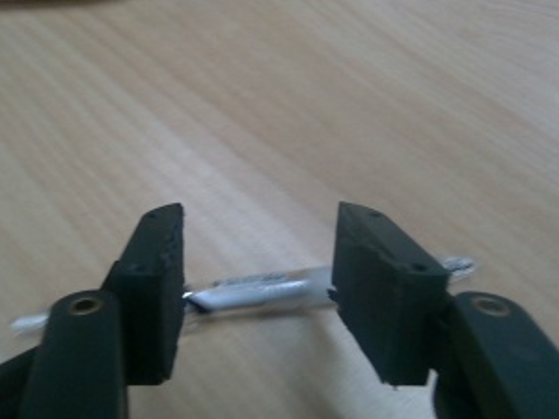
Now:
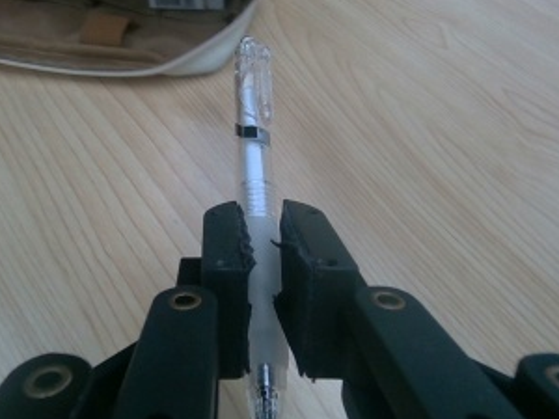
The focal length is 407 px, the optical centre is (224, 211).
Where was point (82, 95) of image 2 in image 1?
[39, 24]
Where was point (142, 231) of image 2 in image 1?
[117, 135]
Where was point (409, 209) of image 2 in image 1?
[382, 78]
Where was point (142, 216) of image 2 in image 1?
[115, 122]
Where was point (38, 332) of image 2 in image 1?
[21, 241]
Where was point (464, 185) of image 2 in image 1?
[433, 50]
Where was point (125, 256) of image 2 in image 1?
[102, 159]
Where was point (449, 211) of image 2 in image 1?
[422, 74]
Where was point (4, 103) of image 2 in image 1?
out of view
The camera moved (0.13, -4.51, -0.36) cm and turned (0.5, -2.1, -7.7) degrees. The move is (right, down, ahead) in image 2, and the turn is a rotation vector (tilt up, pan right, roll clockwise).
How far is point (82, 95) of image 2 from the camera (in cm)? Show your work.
Match in image 1: (39, 24)
Lens distortion: small
Corrected for the turn = (39, 24) rotated by (-0.5, 2.1, 7.7) degrees = (83, 9)
Shift in y = 9 - 95 = -86 px
Pixels from centre = 9 - 211 = -202 px
Depth = (focal length · move down - pixels from centre · move ahead) / shift = (407 · (-4.51) - (-202) · (-0.36)) / (-86) = (-1835.57 - 72.72) / (-86) = -1908.29 / (-86) = 22.2 cm
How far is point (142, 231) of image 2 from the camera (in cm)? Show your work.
Match in image 1: (117, 135)
Lens distortion: small
Corrected for the turn = (117, 135) rotated by (-0.5, 2.1, 7.7) degrees = (144, 127)
Shift in y = 127 - 231 = -104 px
Pixels from centre = 127 - 211 = -84 px
Depth = (focal length · move down - pixels from centre · move ahead) / shift = (407 · (-4.51) - (-84) · (-0.36)) / (-104) = (-1835.57 - 30.24) / (-104) = -1865.81 / (-104) = 17.9 cm
